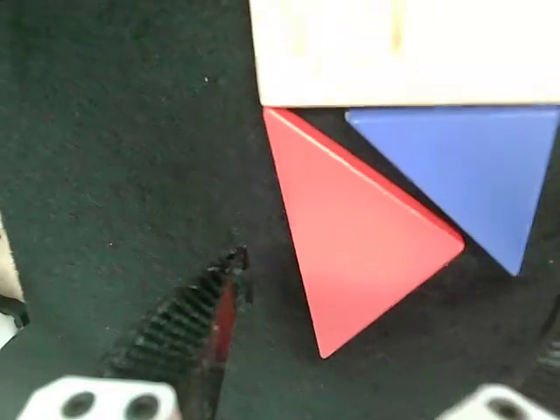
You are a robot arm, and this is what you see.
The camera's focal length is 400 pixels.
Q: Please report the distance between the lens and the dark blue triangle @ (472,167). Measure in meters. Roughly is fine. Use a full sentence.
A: Measured from the camera, the dark blue triangle @ (472,167) is 0.11 meters away.
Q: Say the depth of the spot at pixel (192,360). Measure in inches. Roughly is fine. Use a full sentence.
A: Measured from the camera, the spot at pixel (192,360) is 3 inches away.
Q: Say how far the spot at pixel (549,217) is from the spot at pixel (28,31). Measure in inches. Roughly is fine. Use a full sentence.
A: The distance from the spot at pixel (549,217) to the spot at pixel (28,31) is 6 inches.
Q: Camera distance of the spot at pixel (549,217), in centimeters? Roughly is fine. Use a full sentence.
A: Along the camera's viewing axis, the spot at pixel (549,217) is 12 centimeters out.
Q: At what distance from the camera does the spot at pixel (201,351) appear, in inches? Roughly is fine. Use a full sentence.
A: The distance between the lens and the spot at pixel (201,351) is 3 inches.
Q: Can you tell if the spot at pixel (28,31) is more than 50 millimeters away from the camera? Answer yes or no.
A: Yes.
